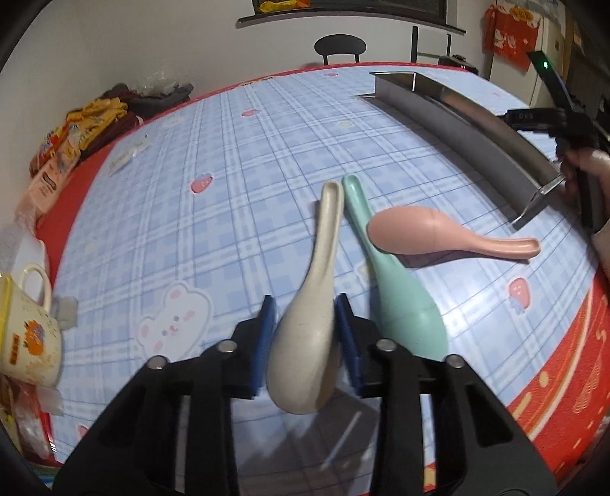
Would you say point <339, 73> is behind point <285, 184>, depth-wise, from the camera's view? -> Yes
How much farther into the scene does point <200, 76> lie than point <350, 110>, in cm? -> Around 58.5 cm
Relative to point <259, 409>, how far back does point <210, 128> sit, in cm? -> Around 19.0 cm
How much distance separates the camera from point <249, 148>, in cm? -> Around 23.8 cm
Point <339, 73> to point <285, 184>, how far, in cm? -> Around 38.1 cm
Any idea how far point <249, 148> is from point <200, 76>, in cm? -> Around 105.5 cm
